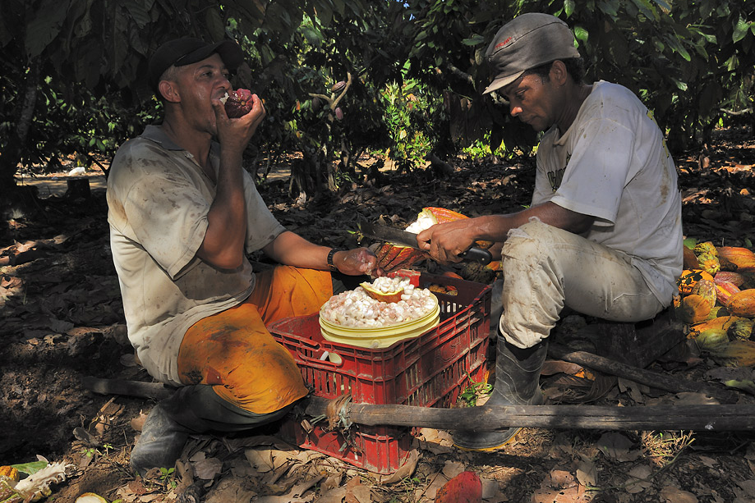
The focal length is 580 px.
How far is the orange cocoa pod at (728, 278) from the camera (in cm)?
355.4
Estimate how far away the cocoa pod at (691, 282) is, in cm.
324.6
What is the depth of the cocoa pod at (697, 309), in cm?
314.8
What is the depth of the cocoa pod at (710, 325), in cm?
311.9
